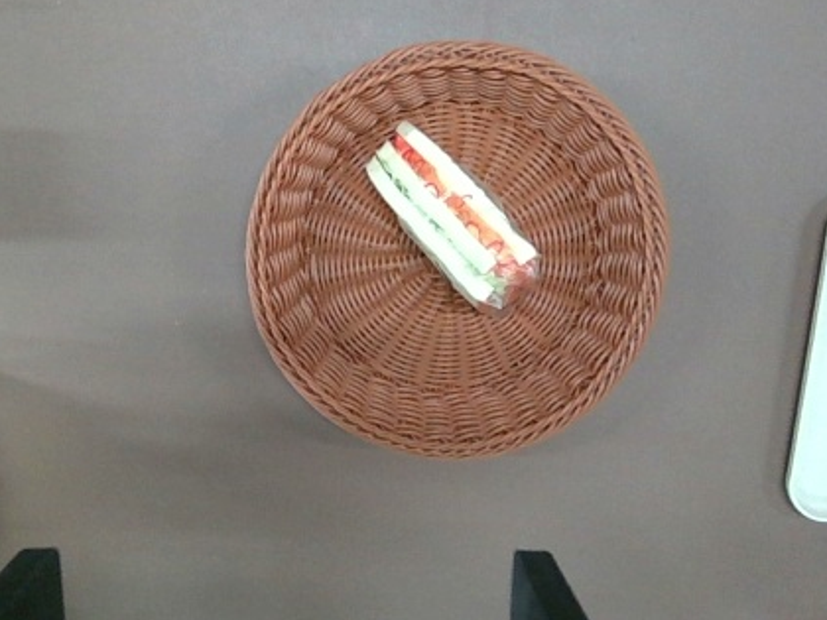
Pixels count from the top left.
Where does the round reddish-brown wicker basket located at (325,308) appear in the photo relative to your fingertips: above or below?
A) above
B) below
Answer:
A
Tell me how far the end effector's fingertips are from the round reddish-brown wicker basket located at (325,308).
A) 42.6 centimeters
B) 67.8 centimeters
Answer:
A
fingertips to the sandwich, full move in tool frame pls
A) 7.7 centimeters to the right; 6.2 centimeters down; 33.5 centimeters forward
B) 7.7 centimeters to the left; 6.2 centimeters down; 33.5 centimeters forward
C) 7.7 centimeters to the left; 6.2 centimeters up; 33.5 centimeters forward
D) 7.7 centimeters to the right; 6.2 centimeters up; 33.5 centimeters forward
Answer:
D
